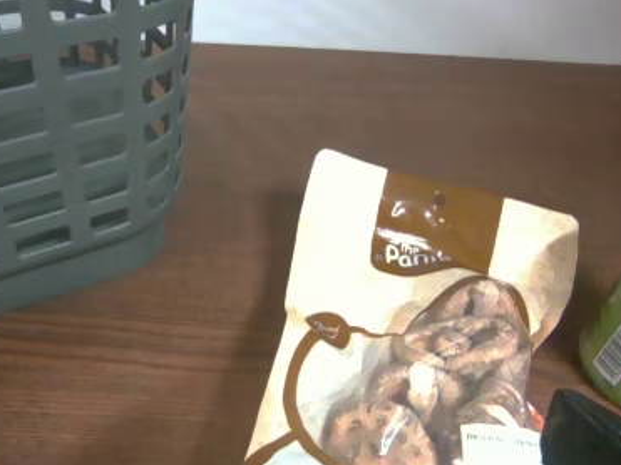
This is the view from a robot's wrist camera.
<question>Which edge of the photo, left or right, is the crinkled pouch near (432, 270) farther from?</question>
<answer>left</answer>
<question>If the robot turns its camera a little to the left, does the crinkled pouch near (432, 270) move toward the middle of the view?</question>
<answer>no</answer>
